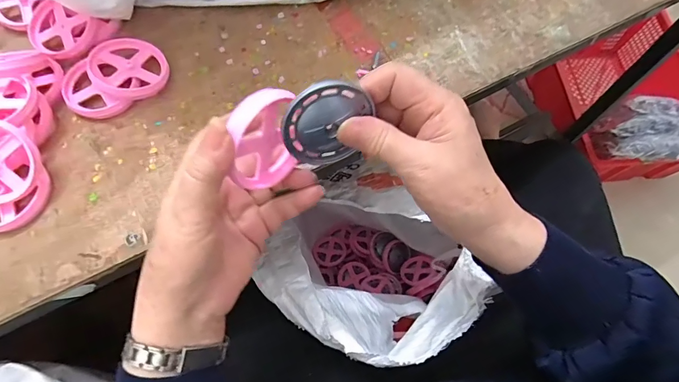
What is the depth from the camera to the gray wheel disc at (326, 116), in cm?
23.9
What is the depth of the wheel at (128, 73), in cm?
35.3
